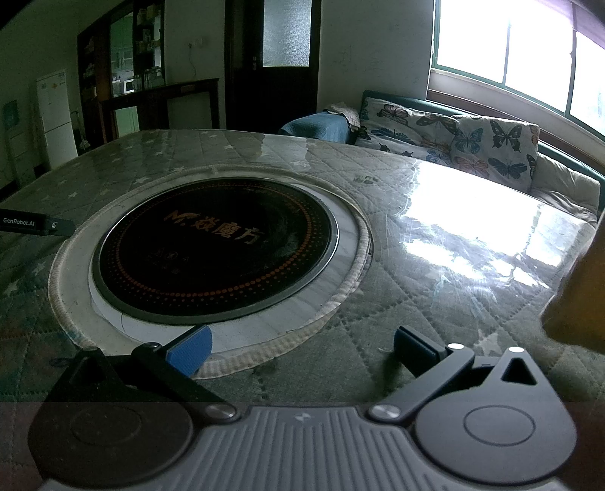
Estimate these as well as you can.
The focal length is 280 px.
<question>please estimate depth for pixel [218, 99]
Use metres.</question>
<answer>Around 2.070 metres</answer>
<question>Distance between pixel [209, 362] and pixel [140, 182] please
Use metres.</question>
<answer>Around 0.300 metres</answer>
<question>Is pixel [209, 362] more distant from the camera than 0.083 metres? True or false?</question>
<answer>True</answer>
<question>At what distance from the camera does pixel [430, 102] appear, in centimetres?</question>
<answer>Around 144.8 centimetres</answer>
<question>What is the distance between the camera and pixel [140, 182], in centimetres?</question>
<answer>Around 32.3 centimetres</answer>
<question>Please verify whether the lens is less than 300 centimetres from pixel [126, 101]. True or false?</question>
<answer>True</answer>
